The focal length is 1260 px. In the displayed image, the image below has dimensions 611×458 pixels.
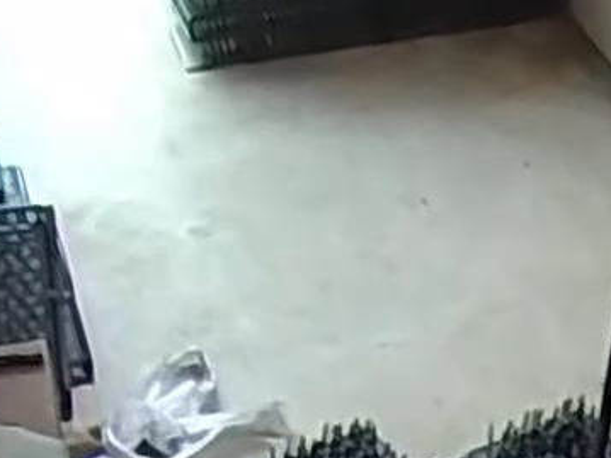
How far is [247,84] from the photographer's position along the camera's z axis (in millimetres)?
1813

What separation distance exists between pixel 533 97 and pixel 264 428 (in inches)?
29.15

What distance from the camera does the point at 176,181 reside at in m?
1.640

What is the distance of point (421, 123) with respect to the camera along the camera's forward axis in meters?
1.784

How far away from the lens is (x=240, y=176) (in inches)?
65.04

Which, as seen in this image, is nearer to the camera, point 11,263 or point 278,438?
point 11,263

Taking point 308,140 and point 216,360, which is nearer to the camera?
point 216,360

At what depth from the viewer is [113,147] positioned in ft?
5.764

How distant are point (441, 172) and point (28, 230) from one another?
2.844ft

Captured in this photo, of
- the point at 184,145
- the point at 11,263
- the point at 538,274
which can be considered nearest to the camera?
the point at 11,263

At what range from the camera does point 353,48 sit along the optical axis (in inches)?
73.39

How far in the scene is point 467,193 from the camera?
162.6 cm

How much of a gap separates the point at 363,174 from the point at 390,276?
0.209 m

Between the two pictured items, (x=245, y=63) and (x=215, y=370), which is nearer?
(x=215, y=370)

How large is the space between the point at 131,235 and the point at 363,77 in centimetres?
46.7

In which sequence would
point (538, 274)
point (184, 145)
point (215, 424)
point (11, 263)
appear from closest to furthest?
1. point (11, 263)
2. point (215, 424)
3. point (538, 274)
4. point (184, 145)

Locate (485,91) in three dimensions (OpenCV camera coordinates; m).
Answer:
(0.263, -0.202, 1.826)

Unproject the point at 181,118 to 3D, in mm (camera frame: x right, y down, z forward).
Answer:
(-163, -147, 1699)

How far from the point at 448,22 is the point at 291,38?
30.1 cm

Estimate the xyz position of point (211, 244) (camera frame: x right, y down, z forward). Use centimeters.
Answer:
(-11.0, 1.8, 152.6)

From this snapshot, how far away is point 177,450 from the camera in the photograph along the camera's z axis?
1263mm

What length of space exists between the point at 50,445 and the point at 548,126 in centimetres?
126.6

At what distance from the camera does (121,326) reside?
57.43 inches
